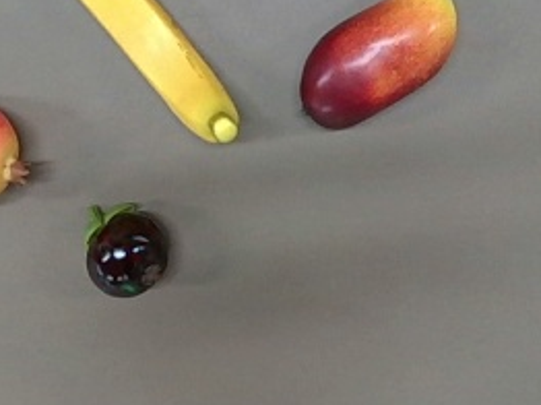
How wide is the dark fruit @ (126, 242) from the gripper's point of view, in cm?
Somewhere near 5.6 cm.
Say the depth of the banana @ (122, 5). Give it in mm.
534 mm from the camera.
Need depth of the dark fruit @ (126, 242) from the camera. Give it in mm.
Roughly 556 mm from the viewpoint.
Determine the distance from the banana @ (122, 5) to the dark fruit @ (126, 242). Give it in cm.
They're about 16.2 cm apart.
